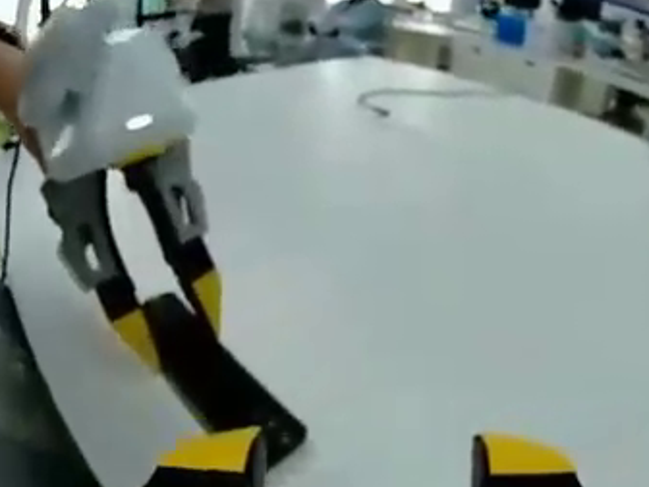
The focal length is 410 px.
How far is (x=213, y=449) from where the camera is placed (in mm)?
89

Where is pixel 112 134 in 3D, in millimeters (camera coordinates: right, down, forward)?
(-83, -42, 140)

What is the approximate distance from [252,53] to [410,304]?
308.5cm

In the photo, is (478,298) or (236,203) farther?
(236,203)

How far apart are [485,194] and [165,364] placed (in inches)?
15.24

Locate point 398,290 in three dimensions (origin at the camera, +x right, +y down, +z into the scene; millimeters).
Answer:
(57, 37, 312)

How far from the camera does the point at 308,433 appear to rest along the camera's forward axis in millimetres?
198

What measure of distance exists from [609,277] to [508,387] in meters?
0.190

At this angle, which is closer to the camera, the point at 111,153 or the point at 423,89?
the point at 111,153

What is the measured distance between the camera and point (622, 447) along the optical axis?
0.595 feet

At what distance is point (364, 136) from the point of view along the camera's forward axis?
0.598 m

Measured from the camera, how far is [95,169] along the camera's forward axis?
14.9cm

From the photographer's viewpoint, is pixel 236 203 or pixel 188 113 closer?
pixel 188 113

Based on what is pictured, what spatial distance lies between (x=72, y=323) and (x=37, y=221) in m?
0.195

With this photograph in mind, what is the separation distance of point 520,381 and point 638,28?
561.4 centimetres

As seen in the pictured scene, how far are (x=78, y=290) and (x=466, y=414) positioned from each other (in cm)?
30.5

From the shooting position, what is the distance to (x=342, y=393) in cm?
23.3

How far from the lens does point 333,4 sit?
2447mm

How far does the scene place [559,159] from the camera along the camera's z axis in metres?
0.576

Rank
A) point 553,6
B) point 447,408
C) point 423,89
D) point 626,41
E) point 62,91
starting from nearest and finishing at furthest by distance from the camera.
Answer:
point 62,91 < point 447,408 < point 423,89 < point 626,41 < point 553,6

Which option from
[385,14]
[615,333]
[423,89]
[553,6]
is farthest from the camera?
[553,6]

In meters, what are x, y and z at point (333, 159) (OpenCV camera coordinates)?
(0.010, -0.108, 0.519)

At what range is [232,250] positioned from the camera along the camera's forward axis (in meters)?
0.350
